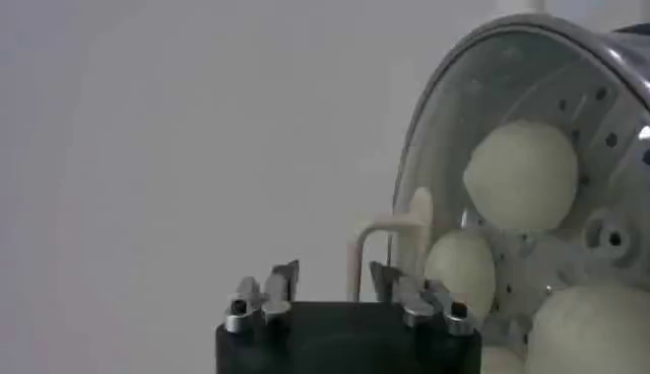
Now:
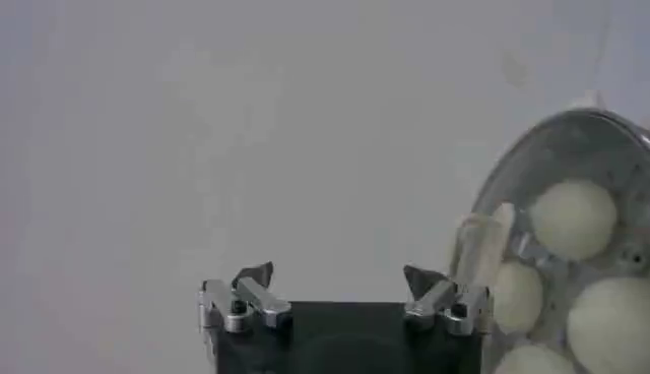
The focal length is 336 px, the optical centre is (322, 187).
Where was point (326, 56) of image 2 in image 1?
out of view
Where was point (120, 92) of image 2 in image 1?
out of view
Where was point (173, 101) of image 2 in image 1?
out of view
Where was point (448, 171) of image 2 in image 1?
[369, 111]
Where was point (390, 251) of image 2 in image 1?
[326, 222]
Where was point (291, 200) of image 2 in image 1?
[191, 196]
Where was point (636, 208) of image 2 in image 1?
[606, 155]
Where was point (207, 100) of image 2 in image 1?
[31, 97]
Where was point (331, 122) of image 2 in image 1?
[209, 85]
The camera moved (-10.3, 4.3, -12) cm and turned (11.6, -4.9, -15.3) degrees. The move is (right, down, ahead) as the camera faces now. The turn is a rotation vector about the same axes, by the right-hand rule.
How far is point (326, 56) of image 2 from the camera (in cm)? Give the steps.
Same point in image 1: out of view, so can't triangulate
Depth ≈ 61.3 cm
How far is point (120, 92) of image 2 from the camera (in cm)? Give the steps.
Same point in image 1: out of view, so can't triangulate
Depth ≈ 61.0 cm
